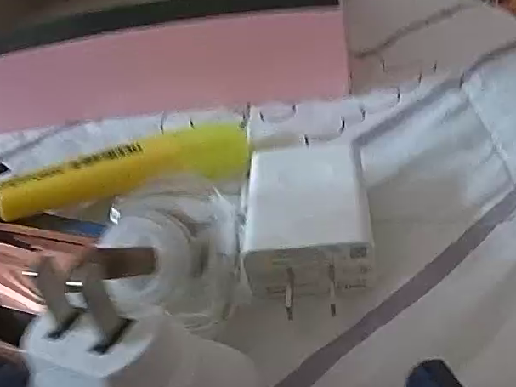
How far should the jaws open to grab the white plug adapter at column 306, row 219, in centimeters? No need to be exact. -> The white plug adapter at column 306, row 219: about 4 cm.
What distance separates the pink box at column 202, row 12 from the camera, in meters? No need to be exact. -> 0.22 m or so.
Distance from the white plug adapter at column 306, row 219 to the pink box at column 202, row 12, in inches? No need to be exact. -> 5 in
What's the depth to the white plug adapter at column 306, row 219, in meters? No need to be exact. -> The depth is 0.16 m.
